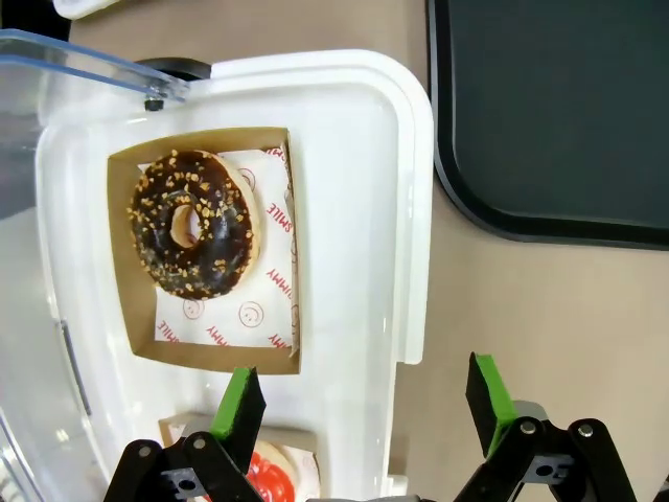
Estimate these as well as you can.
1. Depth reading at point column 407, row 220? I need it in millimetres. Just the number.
208
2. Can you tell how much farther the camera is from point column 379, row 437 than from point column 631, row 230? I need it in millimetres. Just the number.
54
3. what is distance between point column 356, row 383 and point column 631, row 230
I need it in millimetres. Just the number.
218
